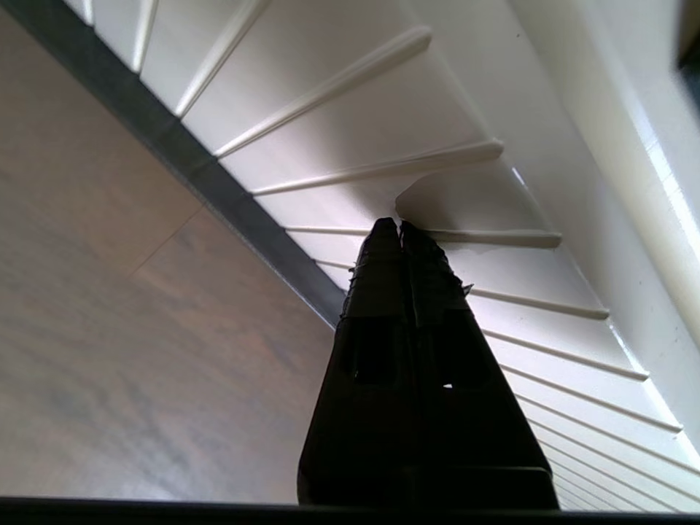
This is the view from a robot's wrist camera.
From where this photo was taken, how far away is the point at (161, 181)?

The point at (161, 181) sits about 44.1 centimetres away.

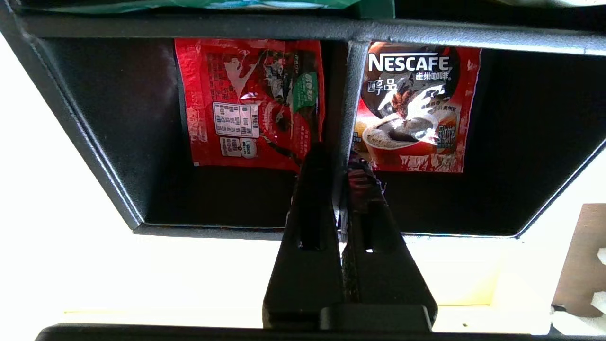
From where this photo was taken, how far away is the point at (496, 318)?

The point at (496, 318) sits about 37.1 centimetres away.

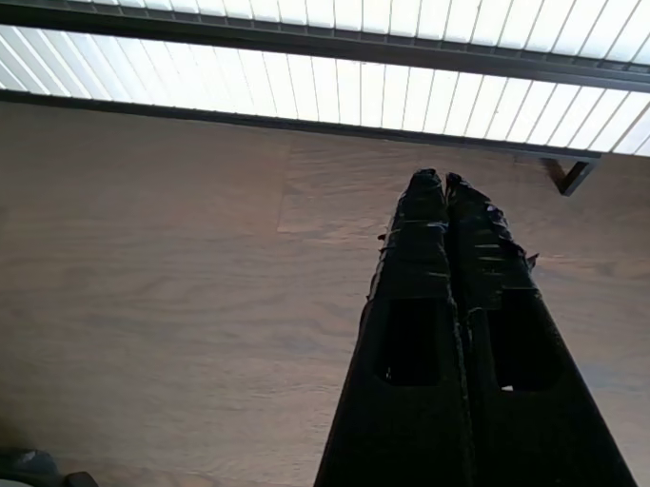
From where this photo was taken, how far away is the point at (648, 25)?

The point at (648, 25) sits about 41.6 centimetres away.

